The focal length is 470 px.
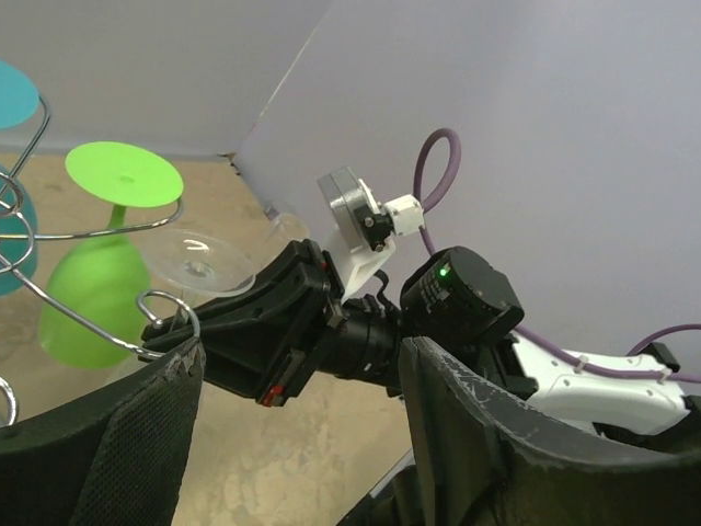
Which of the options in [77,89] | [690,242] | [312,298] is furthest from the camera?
[77,89]

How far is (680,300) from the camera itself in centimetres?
66.4

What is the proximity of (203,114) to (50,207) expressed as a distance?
371mm

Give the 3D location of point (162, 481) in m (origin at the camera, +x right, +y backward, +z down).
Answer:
(-0.044, -0.108, 0.051)

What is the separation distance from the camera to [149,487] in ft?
0.33

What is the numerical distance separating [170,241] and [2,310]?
389 mm

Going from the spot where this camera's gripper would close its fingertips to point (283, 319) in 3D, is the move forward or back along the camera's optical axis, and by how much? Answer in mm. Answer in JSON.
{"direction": "forward", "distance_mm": 141}

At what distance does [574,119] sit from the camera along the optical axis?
707 millimetres

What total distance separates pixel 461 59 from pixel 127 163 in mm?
638

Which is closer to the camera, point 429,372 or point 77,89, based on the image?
point 429,372

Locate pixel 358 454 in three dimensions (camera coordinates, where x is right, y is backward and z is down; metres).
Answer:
(0.013, -0.736, 0.301)

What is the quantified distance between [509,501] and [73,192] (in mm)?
803

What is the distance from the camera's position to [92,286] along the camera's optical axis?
1.110 feet

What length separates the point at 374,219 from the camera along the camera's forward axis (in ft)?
0.89

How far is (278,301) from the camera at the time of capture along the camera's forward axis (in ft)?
0.93

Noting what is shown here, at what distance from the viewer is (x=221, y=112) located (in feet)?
3.17

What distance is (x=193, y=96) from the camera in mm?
883

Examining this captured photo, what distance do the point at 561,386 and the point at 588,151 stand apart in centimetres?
44.9

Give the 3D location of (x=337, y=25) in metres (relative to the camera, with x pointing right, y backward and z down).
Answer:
(-0.025, -0.915, -0.461)

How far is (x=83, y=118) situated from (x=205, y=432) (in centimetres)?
54.8

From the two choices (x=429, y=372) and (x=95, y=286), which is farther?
(x=95, y=286)

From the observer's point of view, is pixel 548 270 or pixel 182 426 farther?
pixel 548 270

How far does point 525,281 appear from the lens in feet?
2.56

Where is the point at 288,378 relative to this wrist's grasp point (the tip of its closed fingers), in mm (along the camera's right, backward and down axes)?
(-29, -158, 49)

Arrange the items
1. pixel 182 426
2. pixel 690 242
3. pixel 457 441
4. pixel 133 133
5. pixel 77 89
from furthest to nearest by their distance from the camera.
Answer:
pixel 133 133 → pixel 77 89 → pixel 690 242 → pixel 182 426 → pixel 457 441

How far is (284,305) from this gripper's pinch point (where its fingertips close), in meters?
0.14

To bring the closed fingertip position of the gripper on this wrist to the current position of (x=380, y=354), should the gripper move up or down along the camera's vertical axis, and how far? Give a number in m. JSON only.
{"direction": "down", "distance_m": 0.037}
